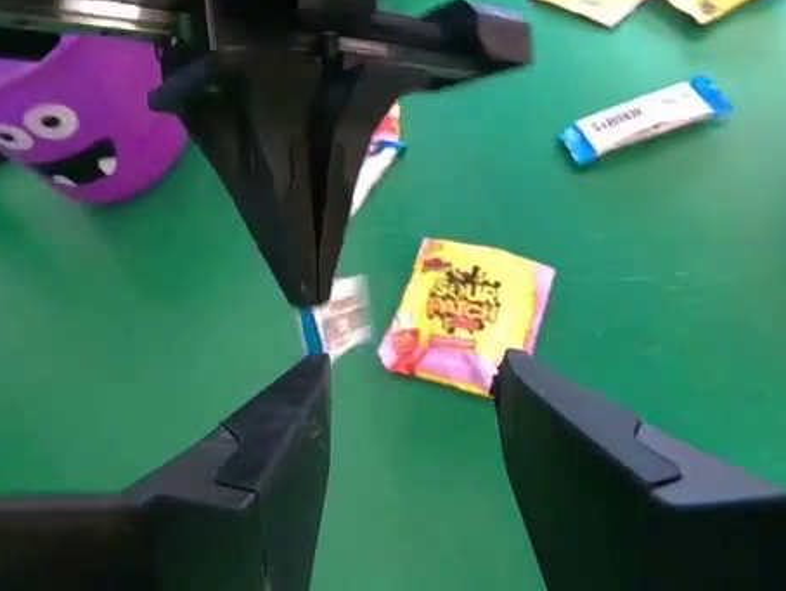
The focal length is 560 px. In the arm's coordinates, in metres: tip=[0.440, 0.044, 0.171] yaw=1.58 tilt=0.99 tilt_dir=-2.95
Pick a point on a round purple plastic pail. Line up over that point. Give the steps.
Round purple plastic pail: pixel (63, 115)
Spot straight below the gripper: (497, 534)
Offset right in the image ≈ -0.220 m
Offset up in the image ≈ 0.226 m
Image right, in the arm's axes = (cos(yaw), sin(yaw)) = (cos(1.58), sin(1.58)) = (-0.009, 1.000)
Image up, in the arm's axes = (-sin(yaw), cos(yaw)) = (-1.000, -0.009)
Move = offset right * image right + offset up * image up = -0.220 * (-0.009, 1.000) + 0.226 * (-1.000, -0.009) = (-0.224, -0.222) m
Target = tip + move = (0.440, 0.044) + (-0.224, -0.222) = (0.216, -0.178) m
Distance to move = sqrt((-0.224)^2 + (-0.222)^2) = 0.315 m
Lined up to begin with (within 0.02 m)? 0.315 >= 0.02, so no
